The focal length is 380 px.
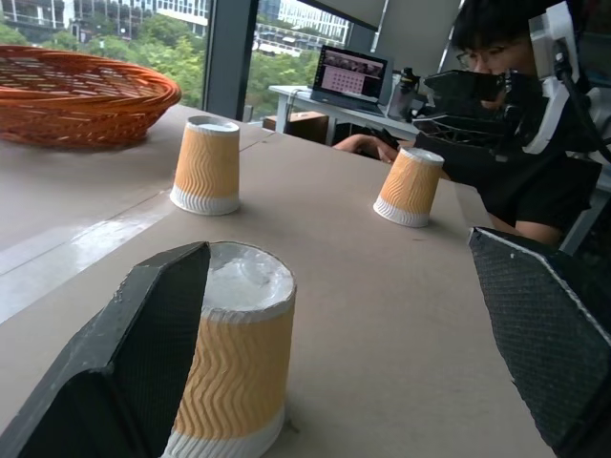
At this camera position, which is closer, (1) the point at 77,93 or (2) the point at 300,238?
(2) the point at 300,238

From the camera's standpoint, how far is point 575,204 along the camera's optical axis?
31.08 inches

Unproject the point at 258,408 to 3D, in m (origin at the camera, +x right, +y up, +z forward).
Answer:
(-0.020, -0.074, 0.154)

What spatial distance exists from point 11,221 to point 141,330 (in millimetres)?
312

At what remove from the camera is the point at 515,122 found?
0.306 metres

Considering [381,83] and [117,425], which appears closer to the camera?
[117,425]

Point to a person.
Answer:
[519,162]

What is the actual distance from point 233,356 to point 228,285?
0.086 feet

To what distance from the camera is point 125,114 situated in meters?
0.419

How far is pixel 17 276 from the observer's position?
24.5cm

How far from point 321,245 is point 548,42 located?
0.807 feet

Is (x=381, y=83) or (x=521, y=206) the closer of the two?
(x=521, y=206)

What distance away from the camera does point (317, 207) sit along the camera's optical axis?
426 millimetres

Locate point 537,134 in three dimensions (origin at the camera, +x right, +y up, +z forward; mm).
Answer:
(186, 78, 302)

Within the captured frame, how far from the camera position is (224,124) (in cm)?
35.5

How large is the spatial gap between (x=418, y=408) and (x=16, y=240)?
30.1cm

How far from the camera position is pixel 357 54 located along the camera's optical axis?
58.37 inches

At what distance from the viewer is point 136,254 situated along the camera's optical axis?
291mm
